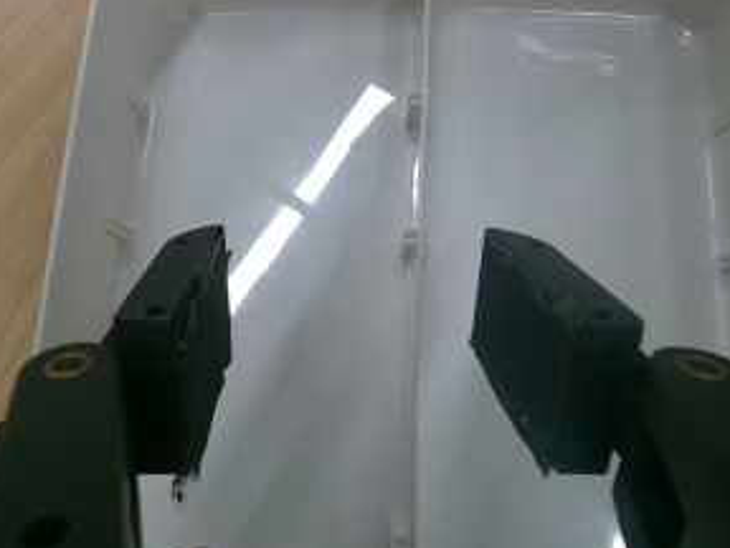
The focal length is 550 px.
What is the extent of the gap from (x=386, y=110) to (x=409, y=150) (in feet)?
0.047

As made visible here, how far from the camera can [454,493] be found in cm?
13.9

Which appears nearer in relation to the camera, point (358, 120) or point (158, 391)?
point (158, 391)

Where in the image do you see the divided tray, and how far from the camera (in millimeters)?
(67,204), 123 millimeters

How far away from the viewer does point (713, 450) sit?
0.205 ft

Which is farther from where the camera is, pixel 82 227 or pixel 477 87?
pixel 477 87

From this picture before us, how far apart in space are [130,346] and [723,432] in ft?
0.243

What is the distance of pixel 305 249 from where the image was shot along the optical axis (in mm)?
152

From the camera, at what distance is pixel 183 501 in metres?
0.137

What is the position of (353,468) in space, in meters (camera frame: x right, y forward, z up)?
(-0.003, 0.140, -0.050)

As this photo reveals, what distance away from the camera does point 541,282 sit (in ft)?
0.290

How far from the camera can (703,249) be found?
0.154 meters

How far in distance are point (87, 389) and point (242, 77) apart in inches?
4.77

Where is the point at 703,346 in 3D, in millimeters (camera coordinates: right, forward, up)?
(87, 149, -19)

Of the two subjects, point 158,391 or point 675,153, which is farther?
point 675,153

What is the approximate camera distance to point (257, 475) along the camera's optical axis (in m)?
0.139

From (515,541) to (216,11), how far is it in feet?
0.565

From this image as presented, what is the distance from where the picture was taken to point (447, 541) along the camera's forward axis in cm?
13.7
